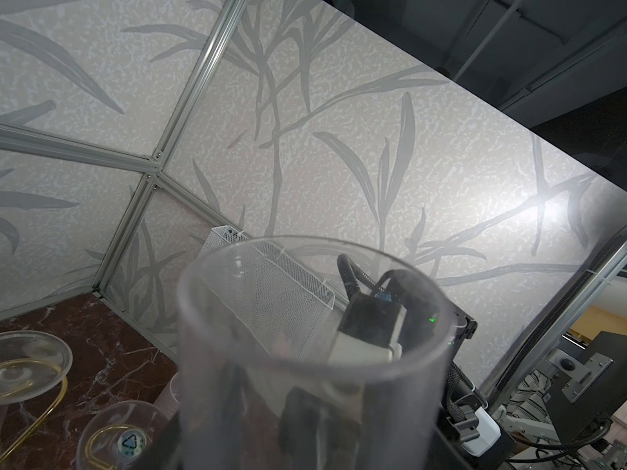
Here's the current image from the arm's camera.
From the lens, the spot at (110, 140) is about 57.3 cm away.
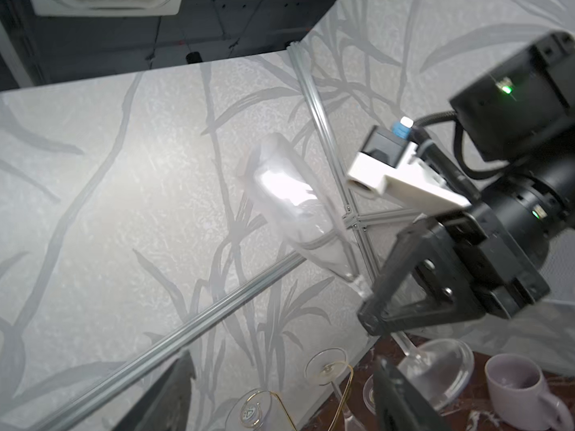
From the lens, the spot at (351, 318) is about 93.0 cm away.
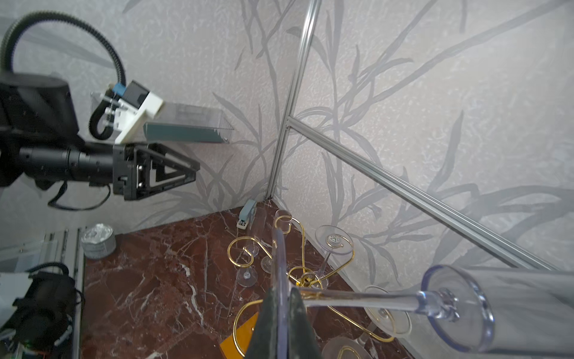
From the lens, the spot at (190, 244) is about 70.5 cm away.
